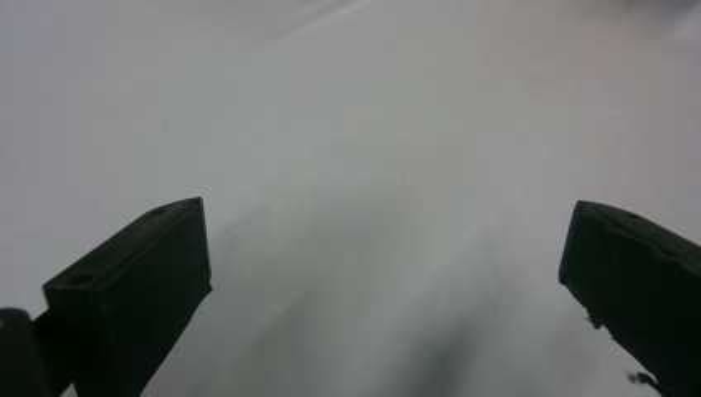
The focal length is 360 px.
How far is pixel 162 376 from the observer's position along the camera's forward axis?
0.111m

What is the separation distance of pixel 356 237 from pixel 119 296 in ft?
0.299

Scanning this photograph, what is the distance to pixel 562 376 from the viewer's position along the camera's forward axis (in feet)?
0.380

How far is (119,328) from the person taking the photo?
0.197 feet

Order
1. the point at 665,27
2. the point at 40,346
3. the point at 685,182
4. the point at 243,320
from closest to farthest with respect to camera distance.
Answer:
the point at 40,346, the point at 243,320, the point at 685,182, the point at 665,27

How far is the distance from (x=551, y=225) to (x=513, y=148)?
0.043m

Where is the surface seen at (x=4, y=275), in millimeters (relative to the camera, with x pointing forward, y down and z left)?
(127, 27, 123)

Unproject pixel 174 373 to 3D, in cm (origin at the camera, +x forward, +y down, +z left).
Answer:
(11.2, 5.5, 5.5)

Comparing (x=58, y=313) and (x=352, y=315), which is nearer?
(x=58, y=313)

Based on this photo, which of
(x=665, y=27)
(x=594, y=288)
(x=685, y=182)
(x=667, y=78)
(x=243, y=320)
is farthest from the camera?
(x=665, y=27)

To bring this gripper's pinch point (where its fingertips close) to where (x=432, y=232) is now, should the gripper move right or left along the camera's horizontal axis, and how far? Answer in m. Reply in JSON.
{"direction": "right", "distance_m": 0.023}

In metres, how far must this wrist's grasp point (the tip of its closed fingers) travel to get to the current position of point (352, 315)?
0.036

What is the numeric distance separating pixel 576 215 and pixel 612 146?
12.3cm

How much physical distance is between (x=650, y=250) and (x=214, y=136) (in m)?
0.161

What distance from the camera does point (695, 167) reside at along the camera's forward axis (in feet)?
0.558

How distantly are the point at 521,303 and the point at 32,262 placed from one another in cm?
17.9

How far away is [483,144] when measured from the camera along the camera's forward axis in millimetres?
172

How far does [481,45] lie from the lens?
0.713 feet

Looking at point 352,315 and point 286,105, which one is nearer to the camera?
point 352,315

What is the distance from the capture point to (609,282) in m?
0.074

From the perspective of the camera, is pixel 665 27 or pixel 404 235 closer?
pixel 404 235

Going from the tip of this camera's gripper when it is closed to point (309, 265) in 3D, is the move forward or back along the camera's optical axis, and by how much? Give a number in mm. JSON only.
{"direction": "forward", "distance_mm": 21}

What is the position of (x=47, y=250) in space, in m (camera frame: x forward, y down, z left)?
(0.133, 0.019, 0.113)

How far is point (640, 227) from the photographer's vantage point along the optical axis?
0.238 ft

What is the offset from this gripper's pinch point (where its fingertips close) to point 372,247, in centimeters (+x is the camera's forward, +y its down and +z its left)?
(2.6, 1.1, 0.1)

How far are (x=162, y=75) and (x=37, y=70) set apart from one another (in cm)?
6.4

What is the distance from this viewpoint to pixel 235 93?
0.183m
